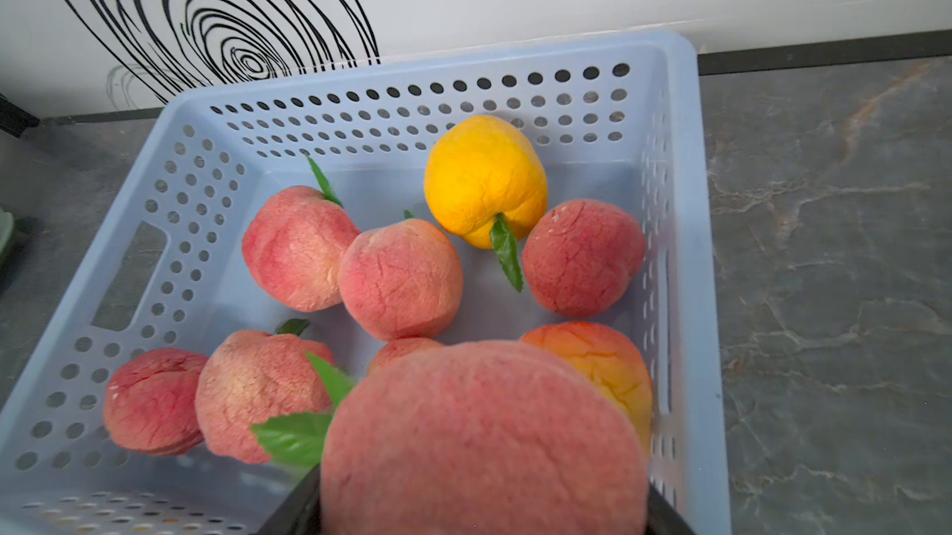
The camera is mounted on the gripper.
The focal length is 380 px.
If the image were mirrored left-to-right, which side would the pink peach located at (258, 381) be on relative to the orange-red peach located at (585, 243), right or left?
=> right
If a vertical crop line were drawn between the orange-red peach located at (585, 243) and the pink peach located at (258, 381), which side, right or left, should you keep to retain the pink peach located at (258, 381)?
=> left
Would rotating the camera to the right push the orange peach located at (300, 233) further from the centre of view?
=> yes
